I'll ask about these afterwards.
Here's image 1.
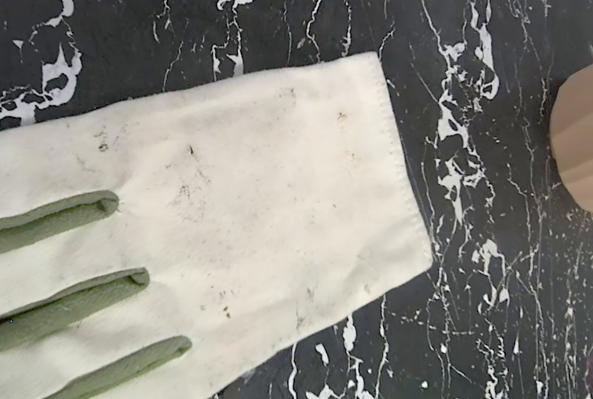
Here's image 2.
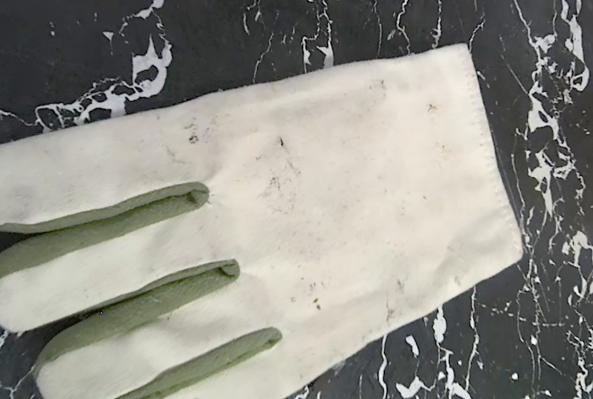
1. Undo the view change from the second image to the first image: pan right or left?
Left.
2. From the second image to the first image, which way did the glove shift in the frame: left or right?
Left.
